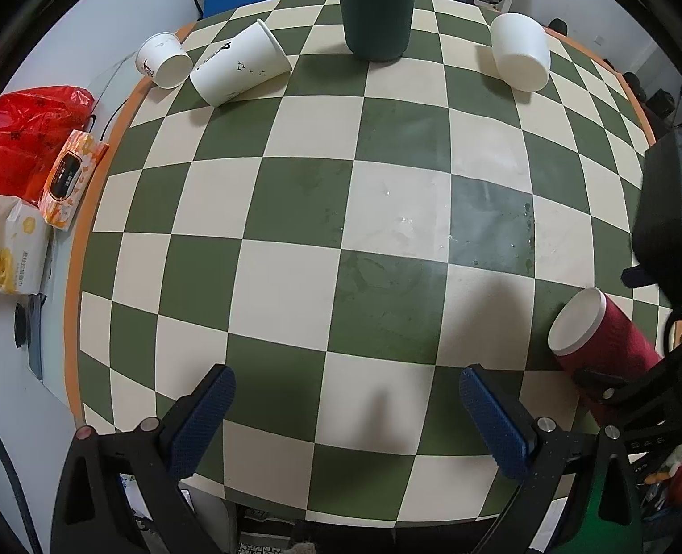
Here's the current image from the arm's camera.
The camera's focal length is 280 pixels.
**What distance is the spot at (161, 186) from the camera at?**
23.5 centimeters

**For this image, determine the depth of the spot at (131, 236).**
23.2 centimeters

**How far off is the spot at (249, 343) from whoever took this picture?**
20.5 centimeters

**Range to the spot at (352, 152)?**
21.7 centimeters

**Find the depth of the spot at (178, 370).**
20.8 centimeters

**Compared with the spot at (455, 279), is the spot at (279, 109) farther from the camera? Answer yes or no.**
yes

**How distant is the spot at (131, 236) from the spot at (352, 152)?**
24.4 centimeters

